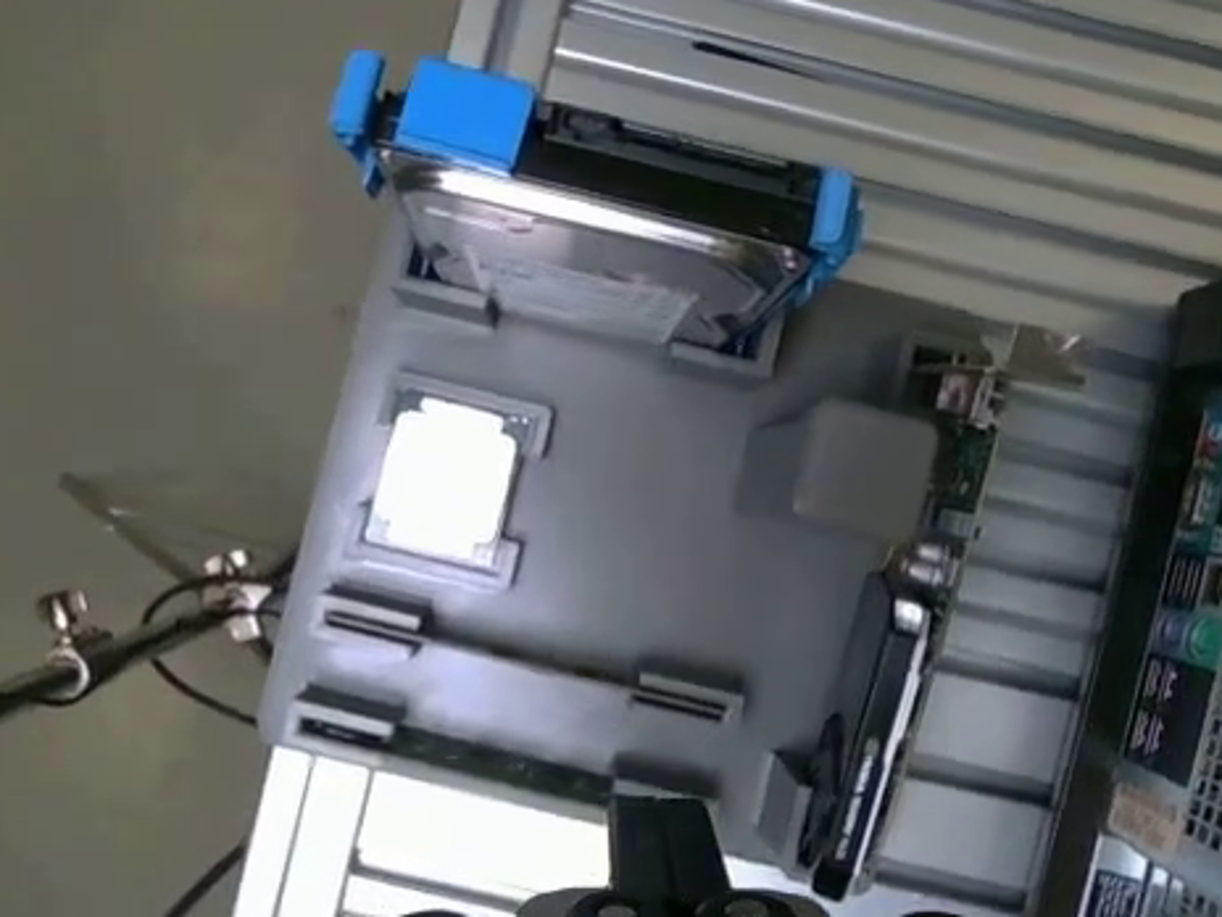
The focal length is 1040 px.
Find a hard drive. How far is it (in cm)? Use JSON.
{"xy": [604, 225], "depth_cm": 22.5}
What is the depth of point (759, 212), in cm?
22.0
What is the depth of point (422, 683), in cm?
36.1
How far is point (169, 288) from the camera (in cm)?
124.5
